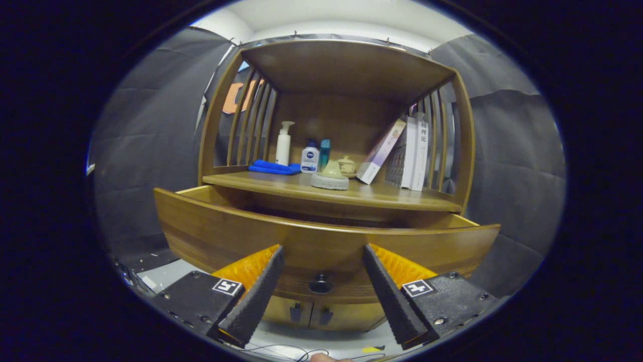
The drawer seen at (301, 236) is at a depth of 14.6 cm.
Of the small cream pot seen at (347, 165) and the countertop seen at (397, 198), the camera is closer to the countertop.
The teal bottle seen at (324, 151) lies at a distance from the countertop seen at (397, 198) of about 35.0 cm.
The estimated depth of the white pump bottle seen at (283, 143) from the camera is 51.3 cm.
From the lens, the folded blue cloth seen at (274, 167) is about 46.0 cm away.
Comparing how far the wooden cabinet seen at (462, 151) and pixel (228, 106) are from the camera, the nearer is the wooden cabinet seen at (462, 151).
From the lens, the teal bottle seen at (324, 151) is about 55.1 cm away.
